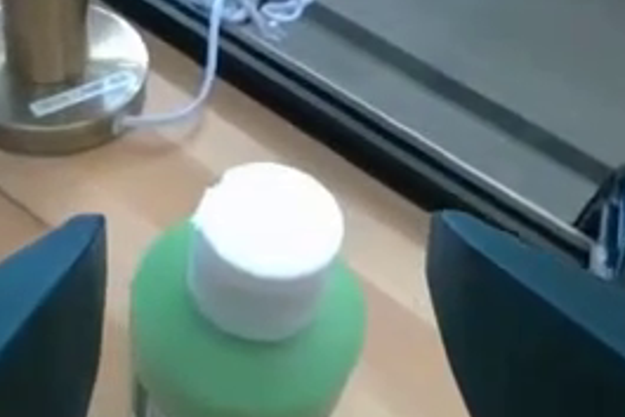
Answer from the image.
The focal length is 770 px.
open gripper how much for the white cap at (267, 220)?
2.5 centimetres
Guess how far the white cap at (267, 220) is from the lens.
14.0 centimetres
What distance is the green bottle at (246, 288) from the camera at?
13.7 centimetres
